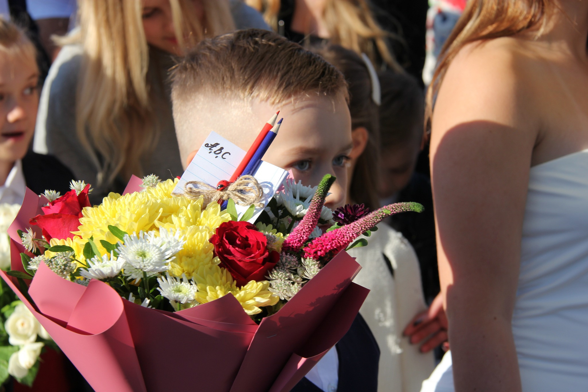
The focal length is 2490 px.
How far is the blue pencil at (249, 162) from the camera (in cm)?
226.6
